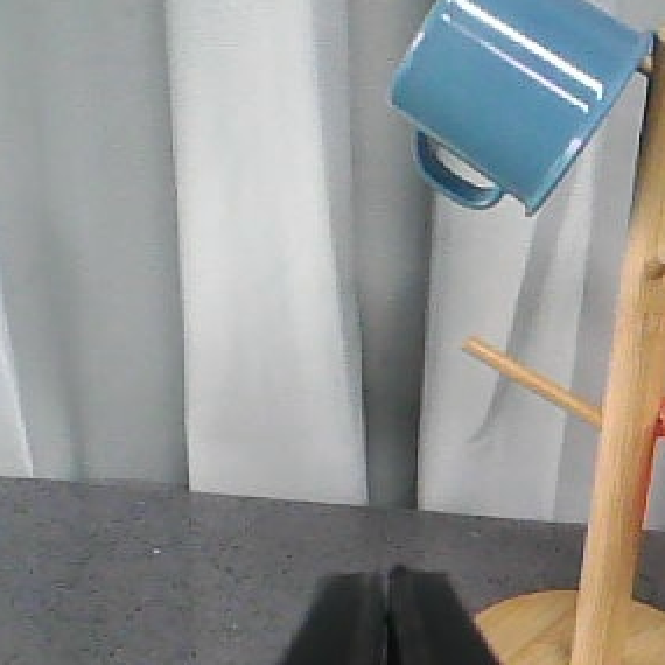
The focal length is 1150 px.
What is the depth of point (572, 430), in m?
0.610
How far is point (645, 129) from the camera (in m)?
0.397
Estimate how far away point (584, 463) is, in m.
0.618
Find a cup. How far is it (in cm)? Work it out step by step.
Position in the image: (514, 68)
Edges: (421, 32), (587, 140)
Apparent size = √((587 - 421)² + (140 - 32)²) = 198 px
Physical size ≈ 6.6 cm
Distance from the camera = focal length × physical size / apparent size = 1150 × 6.6 / 198 = 38.3 cm
